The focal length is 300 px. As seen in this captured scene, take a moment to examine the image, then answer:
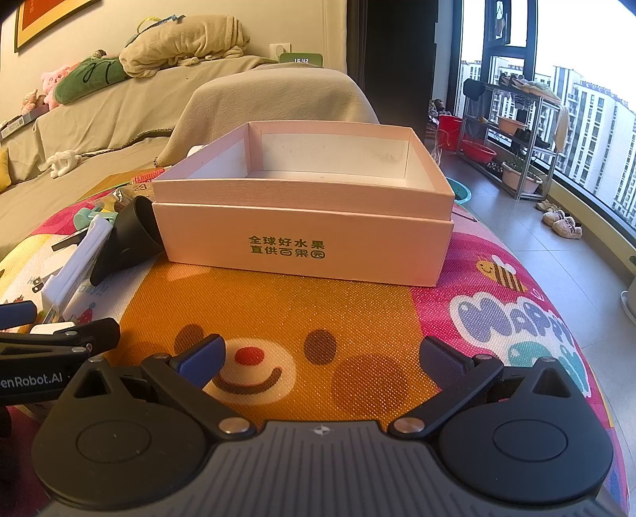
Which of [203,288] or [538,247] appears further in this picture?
[538,247]

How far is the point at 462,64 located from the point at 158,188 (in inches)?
147.31

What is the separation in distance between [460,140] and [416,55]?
1.94m

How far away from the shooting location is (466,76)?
2.56 meters

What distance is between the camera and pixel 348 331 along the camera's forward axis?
164 mm

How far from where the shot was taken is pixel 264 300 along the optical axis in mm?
184

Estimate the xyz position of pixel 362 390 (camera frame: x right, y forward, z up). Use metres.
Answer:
(0.020, 0.135, -0.059)

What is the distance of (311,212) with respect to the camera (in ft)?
0.55

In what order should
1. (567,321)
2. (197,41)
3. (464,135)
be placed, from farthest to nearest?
(464,135) > (567,321) > (197,41)

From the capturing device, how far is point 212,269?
20.5cm

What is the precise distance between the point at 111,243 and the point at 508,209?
1945 mm

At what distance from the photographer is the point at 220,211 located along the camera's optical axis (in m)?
0.17

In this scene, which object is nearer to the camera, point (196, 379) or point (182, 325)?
point (196, 379)

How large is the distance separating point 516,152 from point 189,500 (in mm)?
2525

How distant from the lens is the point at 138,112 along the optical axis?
835mm

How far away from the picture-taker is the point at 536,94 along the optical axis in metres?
1.27

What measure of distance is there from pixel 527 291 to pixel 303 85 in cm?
38.6

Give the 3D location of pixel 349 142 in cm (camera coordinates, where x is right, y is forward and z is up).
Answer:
(3.3, 32.0, 14.6)

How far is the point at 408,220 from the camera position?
0.549 feet

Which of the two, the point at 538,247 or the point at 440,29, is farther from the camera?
the point at 440,29

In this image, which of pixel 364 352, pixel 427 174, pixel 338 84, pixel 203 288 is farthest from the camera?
pixel 338 84

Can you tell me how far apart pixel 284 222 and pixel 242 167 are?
0.18 metres

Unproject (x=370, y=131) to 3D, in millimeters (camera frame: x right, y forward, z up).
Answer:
(56, 312, 157)
